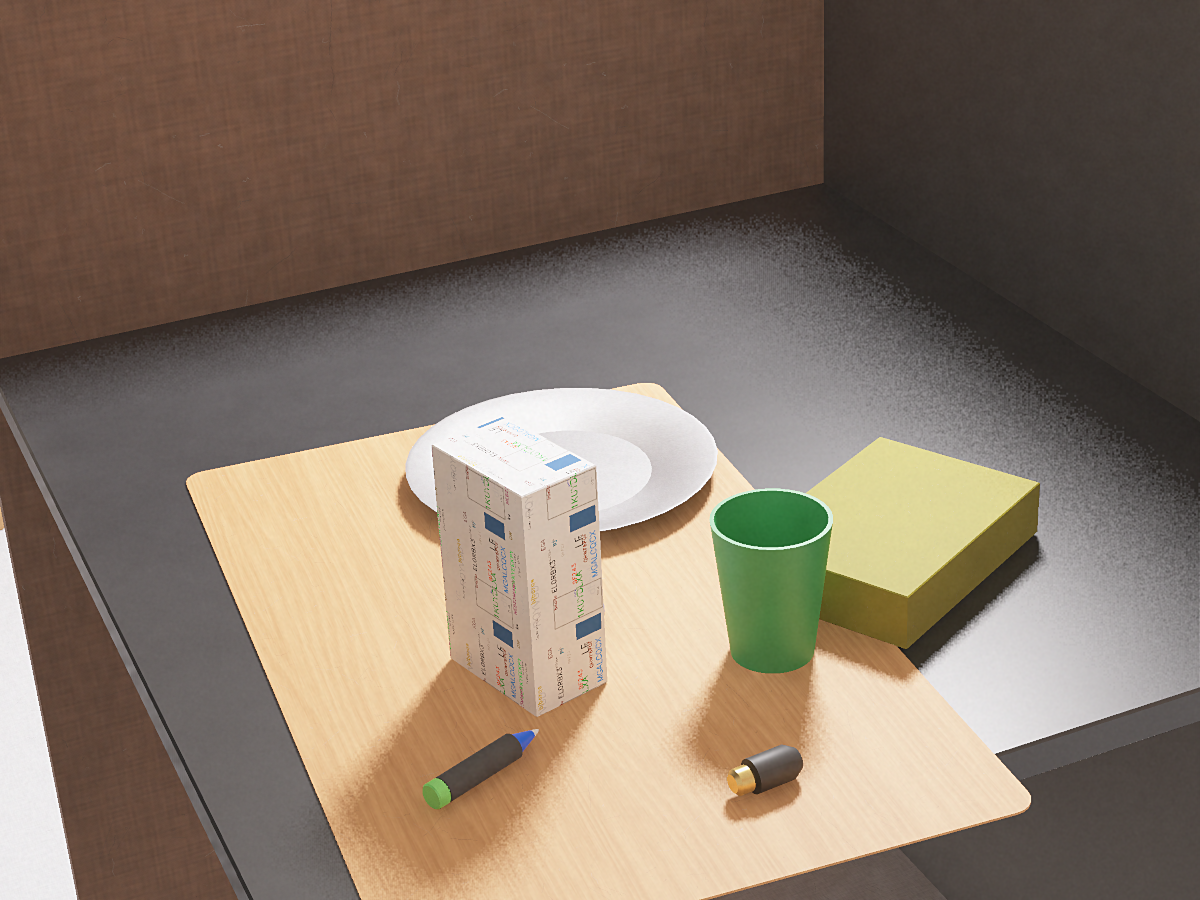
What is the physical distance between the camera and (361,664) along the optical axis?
1548mm

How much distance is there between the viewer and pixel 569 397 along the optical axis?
186.9cm

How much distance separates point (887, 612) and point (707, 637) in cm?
12.7

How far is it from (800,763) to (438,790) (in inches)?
8.97

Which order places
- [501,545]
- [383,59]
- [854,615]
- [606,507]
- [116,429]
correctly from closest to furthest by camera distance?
1. [501,545]
2. [854,615]
3. [606,507]
4. [116,429]
5. [383,59]

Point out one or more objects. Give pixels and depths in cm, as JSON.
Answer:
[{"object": "marker", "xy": [476, 768], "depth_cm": 140.8}, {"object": "box", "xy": [915, 536], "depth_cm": 158.5}]

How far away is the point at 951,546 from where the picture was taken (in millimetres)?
1570

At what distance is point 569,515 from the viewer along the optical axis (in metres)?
1.44

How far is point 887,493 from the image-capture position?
5.386ft

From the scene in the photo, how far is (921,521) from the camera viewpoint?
5.260ft

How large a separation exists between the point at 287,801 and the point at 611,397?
0.56 meters

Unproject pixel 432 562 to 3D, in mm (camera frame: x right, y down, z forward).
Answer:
(-126, 84, 1667)

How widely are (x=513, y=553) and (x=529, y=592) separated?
2.7 centimetres

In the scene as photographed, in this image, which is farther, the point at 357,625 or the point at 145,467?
the point at 145,467

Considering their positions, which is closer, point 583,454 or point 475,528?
point 475,528

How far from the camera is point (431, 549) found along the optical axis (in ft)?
5.53

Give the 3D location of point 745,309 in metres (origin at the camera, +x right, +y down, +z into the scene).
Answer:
(0.134, -0.130, 2.051)

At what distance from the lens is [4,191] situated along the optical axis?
196.5 centimetres
